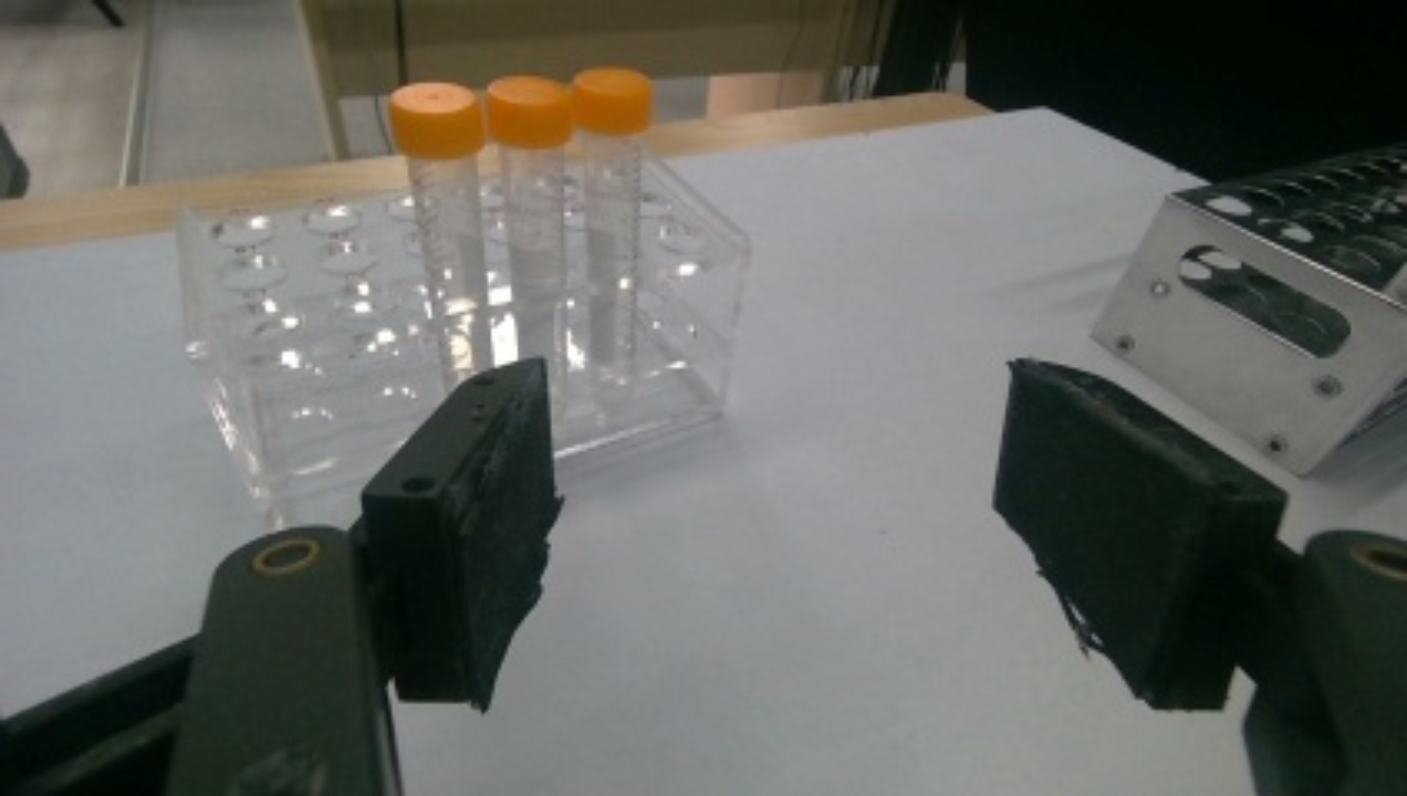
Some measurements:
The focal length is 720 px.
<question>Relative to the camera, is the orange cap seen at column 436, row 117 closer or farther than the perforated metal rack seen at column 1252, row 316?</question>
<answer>Closer.</answer>
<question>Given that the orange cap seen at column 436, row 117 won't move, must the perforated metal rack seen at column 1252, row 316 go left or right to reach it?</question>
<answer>Left.</answer>
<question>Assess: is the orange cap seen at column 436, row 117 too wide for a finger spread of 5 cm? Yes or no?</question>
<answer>No.</answer>
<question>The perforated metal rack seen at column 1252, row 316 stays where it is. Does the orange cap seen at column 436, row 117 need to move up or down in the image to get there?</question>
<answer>Down.</answer>
